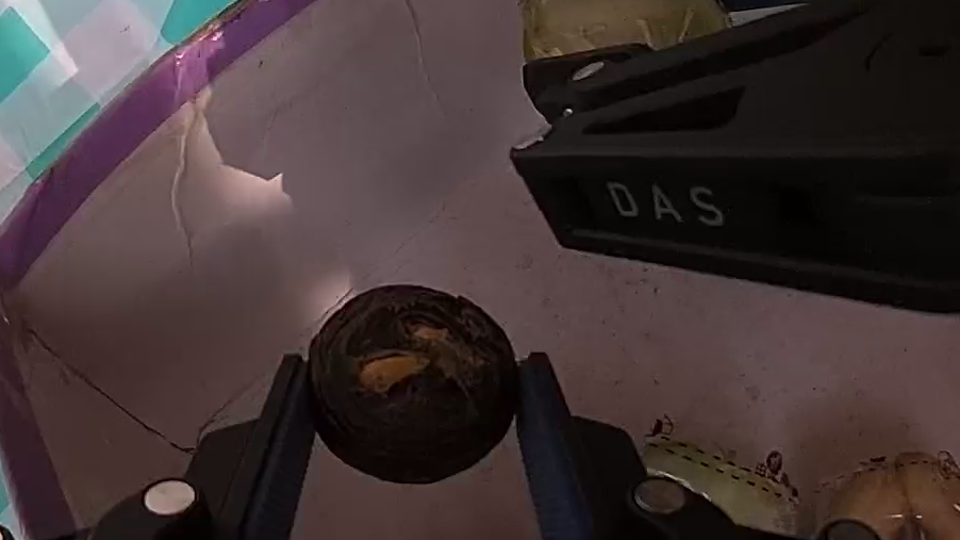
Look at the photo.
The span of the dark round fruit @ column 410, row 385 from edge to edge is 3.6 cm.
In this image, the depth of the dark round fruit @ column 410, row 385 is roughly 10.7 cm.
